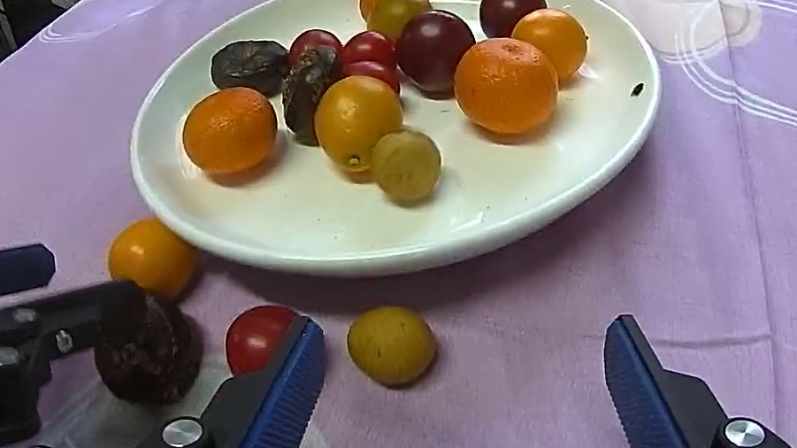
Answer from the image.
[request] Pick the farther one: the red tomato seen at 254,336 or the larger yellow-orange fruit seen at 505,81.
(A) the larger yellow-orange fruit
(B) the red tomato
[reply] A
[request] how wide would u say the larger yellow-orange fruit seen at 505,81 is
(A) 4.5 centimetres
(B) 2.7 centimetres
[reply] A
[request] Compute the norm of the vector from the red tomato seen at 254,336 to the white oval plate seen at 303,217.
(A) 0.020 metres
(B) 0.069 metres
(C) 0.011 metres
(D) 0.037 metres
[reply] B
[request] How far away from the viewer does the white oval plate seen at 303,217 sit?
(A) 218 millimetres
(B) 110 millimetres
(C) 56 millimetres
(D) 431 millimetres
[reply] A
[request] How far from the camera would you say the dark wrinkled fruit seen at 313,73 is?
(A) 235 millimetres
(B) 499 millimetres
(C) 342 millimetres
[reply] A
